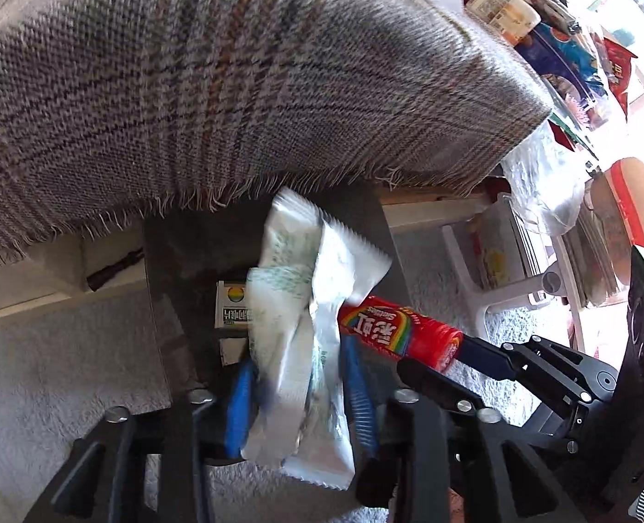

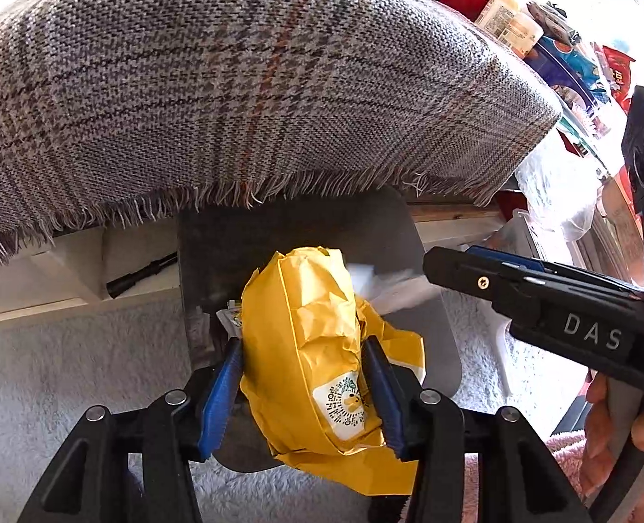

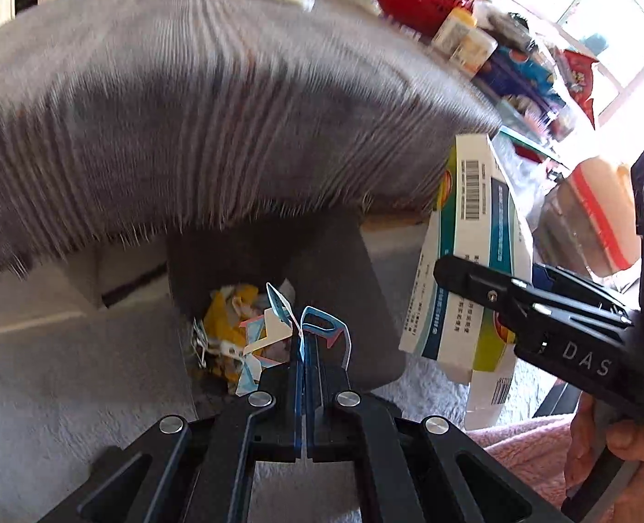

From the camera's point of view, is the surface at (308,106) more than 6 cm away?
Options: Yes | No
Yes
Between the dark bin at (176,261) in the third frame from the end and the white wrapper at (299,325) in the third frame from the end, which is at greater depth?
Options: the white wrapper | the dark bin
the dark bin
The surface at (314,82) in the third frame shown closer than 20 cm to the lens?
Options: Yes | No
Yes
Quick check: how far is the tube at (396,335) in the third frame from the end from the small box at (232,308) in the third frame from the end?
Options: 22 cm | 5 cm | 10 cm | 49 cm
10 cm
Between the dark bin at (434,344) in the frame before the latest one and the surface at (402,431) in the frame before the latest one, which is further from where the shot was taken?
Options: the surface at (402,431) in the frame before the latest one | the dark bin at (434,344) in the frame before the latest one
the dark bin at (434,344) in the frame before the latest one
